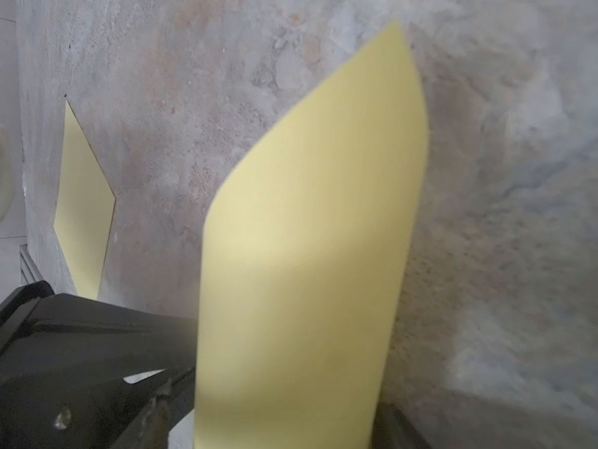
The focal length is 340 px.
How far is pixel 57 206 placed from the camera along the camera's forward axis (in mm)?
364

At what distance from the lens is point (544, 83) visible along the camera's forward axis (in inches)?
2.81

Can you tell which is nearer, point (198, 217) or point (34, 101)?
point (198, 217)

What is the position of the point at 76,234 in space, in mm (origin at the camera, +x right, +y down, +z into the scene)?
(-218, 10, 316)

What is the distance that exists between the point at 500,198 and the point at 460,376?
4.0 centimetres

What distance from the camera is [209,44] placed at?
0.146m

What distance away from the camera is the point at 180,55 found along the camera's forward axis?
0.532 ft

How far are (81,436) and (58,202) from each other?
12.08 inches

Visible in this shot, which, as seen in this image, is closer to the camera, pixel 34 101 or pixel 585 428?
pixel 585 428

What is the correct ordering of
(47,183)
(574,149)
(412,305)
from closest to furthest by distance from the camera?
1. (574,149)
2. (412,305)
3. (47,183)

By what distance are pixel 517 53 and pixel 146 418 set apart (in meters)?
0.111

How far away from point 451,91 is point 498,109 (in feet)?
0.035

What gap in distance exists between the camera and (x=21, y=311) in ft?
0.441

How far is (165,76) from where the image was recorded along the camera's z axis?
17.5 centimetres

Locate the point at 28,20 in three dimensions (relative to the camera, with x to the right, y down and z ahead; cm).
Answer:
(-34.7, -24.3, 40.7)

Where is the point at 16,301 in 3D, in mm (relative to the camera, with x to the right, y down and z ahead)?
(-132, 34, 148)

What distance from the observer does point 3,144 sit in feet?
0.350

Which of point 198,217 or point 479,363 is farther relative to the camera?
point 198,217

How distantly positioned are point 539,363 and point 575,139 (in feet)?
0.137

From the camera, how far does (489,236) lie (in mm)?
80

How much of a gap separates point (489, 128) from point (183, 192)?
0.136m

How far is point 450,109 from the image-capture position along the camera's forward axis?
3.27 inches

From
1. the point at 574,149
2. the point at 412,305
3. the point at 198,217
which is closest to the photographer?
the point at 574,149
